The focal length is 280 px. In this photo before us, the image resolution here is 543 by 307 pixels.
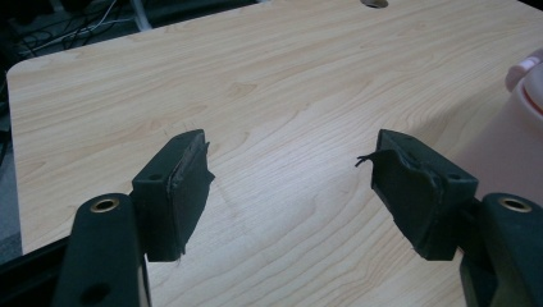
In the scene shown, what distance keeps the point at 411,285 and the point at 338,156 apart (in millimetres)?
125

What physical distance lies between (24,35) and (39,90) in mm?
1621

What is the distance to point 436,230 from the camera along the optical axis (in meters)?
0.07

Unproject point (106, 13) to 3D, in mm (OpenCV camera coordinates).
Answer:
(-944, -806, 1579)

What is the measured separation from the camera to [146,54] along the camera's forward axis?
14.43 inches

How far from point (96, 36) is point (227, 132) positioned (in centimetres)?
163.2

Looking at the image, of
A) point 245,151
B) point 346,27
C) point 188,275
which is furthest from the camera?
point 346,27

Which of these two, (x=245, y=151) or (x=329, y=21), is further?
(x=329, y=21)

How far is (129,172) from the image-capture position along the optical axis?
25.8cm

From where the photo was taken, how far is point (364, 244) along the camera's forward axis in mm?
224

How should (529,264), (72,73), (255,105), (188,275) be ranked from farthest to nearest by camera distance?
(72,73) > (255,105) > (188,275) > (529,264)

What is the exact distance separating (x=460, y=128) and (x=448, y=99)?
0.159 ft

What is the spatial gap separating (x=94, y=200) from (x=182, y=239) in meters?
0.03

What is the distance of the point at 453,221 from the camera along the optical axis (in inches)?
2.90

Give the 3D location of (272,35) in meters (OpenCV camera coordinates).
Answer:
(0.001, -0.174, 0.407)

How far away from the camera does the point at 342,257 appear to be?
0.22m

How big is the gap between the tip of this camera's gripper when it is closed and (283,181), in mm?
148

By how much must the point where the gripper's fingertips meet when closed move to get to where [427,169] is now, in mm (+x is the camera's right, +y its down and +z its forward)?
(34, 3, -33)

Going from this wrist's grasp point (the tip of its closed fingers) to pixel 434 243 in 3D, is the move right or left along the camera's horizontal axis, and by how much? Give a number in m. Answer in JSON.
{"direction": "right", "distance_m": 0.035}

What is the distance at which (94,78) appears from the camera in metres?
0.33

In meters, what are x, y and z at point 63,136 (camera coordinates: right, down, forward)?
(-0.211, -0.018, 0.280)

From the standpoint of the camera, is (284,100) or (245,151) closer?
(245,151)

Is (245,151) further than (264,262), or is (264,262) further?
(245,151)

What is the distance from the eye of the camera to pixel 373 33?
42.0 cm

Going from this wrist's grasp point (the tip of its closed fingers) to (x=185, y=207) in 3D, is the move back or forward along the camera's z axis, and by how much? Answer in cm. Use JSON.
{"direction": "back", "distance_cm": 2.9}

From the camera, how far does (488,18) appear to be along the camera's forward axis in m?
0.47

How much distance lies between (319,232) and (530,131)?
14.9 cm
